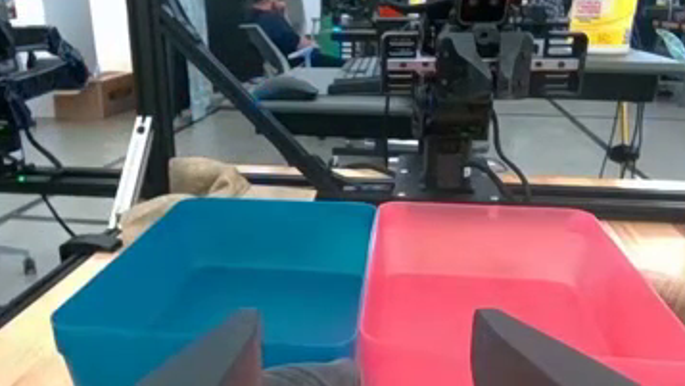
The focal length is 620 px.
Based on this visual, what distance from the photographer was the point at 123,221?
0.65 metres

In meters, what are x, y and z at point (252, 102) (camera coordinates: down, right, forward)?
(-0.108, -0.110, 0.756)

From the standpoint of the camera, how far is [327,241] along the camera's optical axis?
1.871ft

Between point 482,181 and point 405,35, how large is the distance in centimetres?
27.2

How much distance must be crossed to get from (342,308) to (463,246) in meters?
0.13

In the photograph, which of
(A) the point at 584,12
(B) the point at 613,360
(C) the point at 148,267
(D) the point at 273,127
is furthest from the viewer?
(A) the point at 584,12

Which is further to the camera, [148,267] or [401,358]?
[148,267]

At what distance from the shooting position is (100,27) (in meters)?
4.79

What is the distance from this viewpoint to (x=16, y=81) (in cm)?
83.4

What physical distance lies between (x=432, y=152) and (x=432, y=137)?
0.02m

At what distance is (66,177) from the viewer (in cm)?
83.5

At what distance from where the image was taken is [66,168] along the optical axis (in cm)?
85.3

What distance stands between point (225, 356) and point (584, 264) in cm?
53.0

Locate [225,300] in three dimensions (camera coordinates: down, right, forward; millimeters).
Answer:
(93, -102, 531)

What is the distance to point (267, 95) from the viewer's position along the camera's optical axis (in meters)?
1.14

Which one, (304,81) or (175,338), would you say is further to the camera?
(304,81)

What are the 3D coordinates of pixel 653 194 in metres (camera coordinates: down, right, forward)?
(0.003, 0.374, 0.765)

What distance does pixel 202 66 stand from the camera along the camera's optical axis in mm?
750

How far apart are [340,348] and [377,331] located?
0.384 ft

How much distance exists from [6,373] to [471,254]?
394 millimetres

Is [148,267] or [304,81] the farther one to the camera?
[304,81]

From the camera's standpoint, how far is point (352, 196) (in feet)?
2.53

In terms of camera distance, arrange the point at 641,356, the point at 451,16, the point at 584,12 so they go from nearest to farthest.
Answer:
the point at 641,356 → the point at 451,16 → the point at 584,12
